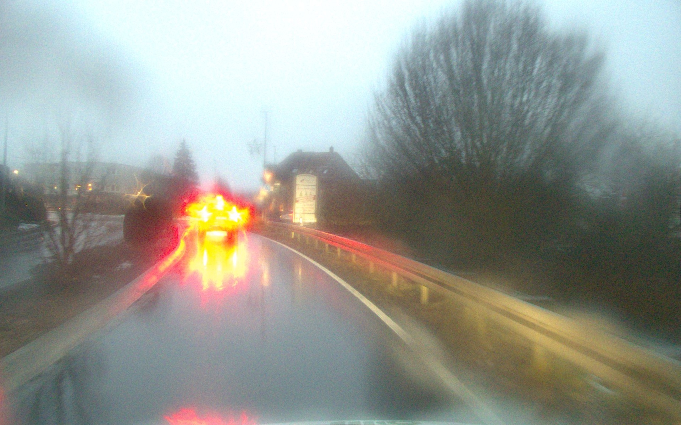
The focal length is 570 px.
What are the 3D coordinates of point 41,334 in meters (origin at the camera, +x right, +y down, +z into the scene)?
(-3.27, 1.29, 6.15)

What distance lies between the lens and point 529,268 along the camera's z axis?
21190 mm

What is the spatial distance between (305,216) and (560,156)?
11.3 meters

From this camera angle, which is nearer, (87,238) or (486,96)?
(87,238)

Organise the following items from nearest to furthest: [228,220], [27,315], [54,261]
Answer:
[27,315] < [54,261] < [228,220]

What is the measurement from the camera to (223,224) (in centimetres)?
2801

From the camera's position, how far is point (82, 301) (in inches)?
318

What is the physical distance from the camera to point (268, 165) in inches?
1660

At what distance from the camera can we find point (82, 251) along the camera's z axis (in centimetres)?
959

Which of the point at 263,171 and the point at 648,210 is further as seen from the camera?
the point at 263,171

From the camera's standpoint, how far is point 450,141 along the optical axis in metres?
14.2

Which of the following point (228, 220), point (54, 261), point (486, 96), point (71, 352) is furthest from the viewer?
point (228, 220)

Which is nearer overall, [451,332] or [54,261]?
[451,332]

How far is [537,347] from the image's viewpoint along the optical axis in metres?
6.16

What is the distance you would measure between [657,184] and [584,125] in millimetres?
8442

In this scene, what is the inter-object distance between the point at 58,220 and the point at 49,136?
1322mm

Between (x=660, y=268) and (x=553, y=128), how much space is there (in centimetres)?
689

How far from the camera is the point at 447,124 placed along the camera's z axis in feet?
50.8

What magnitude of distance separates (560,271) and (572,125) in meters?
7.98

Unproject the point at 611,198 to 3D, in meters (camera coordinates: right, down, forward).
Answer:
(10.16, -0.39, 21.95)

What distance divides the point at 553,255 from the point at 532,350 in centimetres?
1611

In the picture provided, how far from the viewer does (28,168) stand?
9.36 metres

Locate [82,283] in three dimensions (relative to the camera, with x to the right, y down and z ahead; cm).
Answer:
(-442, 119, 958)
